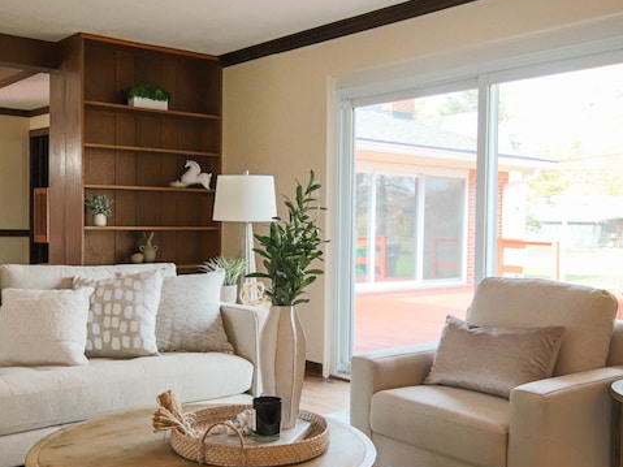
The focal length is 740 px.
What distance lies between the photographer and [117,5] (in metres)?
4.82

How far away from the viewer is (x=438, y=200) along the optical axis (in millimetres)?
4811

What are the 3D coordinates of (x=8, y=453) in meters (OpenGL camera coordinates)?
(-1.20, -0.87, -2.88)

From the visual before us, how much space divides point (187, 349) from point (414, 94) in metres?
2.27

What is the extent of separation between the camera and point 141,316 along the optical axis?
3533 mm

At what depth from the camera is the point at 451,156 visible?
15.4 feet

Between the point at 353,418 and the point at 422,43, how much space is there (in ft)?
8.46

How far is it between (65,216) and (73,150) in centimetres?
53

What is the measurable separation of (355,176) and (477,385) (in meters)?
2.61

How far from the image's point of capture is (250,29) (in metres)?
5.41

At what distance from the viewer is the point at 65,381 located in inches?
121

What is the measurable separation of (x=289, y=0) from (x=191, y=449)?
3388 mm

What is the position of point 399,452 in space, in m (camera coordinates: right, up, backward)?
(0.34, -0.84, -2.85)

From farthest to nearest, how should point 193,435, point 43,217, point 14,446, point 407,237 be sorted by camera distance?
point 43,217 → point 407,237 → point 14,446 → point 193,435

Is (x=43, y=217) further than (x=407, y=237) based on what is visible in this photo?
Yes

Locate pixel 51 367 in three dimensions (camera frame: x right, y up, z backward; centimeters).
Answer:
(-114, -59, -319)

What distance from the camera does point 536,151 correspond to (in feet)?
14.0

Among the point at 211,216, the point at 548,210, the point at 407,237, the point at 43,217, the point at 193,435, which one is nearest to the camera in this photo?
the point at 193,435

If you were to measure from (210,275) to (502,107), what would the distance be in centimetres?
197

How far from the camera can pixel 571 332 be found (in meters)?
2.93

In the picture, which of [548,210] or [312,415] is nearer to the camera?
[312,415]

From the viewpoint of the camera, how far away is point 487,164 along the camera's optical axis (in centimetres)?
441

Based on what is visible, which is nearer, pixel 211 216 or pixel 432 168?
pixel 432 168
